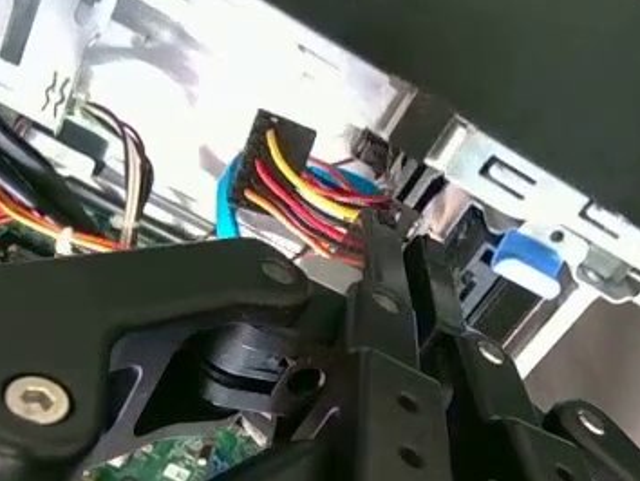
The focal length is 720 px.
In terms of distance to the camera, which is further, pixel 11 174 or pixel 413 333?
pixel 11 174

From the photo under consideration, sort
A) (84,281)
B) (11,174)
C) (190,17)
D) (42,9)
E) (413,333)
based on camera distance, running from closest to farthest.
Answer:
(84,281) < (413,333) < (190,17) < (11,174) < (42,9)

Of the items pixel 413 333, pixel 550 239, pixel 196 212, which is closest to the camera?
pixel 413 333

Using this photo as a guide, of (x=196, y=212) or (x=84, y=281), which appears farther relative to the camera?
(x=196, y=212)

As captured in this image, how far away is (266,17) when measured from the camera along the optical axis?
5.49 inches

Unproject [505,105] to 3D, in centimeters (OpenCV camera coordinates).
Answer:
(3.6, -2.6, 13.9)

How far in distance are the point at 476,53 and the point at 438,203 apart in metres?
0.07

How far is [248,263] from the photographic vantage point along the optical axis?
0.369 ft

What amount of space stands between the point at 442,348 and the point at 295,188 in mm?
76

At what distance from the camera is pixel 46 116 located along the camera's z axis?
0.27 m

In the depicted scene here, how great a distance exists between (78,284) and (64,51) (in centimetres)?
19.4

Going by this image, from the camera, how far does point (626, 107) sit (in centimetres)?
13.7

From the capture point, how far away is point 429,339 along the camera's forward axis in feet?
0.43

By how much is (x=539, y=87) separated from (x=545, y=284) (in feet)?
0.17

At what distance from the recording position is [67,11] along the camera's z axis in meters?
0.25

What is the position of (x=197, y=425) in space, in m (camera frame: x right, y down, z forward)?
(-0.020, 0.030, 0.116)

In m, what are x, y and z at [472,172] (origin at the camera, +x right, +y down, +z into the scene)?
(0.032, -0.014, 0.151)

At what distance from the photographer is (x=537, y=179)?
149 mm

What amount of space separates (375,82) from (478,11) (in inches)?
0.93

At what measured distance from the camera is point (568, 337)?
0.966 ft

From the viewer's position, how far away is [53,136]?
0.33 meters

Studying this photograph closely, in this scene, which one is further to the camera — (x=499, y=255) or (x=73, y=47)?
(x=73, y=47)

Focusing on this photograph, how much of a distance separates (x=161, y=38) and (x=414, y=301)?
0.22 meters
